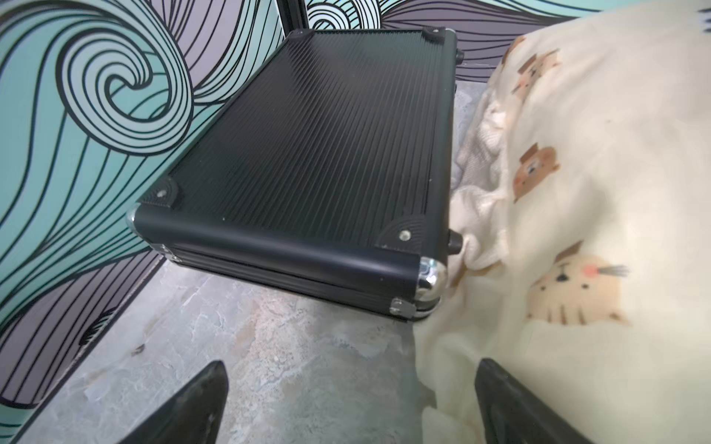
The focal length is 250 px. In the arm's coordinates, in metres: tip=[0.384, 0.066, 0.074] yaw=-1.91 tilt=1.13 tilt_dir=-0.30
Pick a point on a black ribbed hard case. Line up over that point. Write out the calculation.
Black ribbed hard case: at (307, 153)
Spot straight below the gripper: (362, 387)
Offset right in the picture ≈ -0.032 m
Offset up in the picture ≈ 0.130 m
Picture right, in the arm's axes = (cos(yaw), sin(yaw)) = (cos(-1.91), sin(-1.91)) = (-0.333, -0.943)
Picture up, in the arm's axes = (-sin(yaw), cos(yaw)) = (0.943, -0.333)
Move = offset right * picture right + offset up * picture up = -0.032 * (-0.333, -0.943) + 0.130 * (0.943, -0.333) = (0.133, -0.013) m
Goal = tip + move = (0.384, 0.066) + (0.133, -0.013) = (0.517, 0.053) m
Distance to move = sqrt(0.133^2 + (-0.013)^2) = 0.134 m
Lined up before moving (within 0.02 m)? 0.134 >= 0.02, so no
